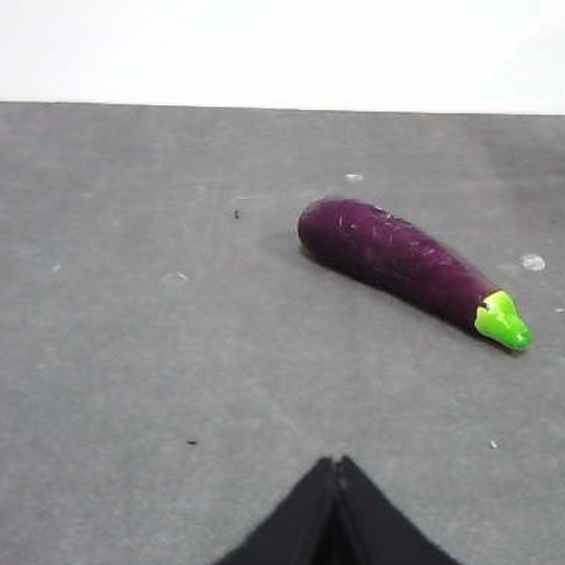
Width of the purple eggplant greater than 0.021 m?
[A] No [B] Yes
B
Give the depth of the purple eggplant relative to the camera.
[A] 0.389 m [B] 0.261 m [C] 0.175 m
A
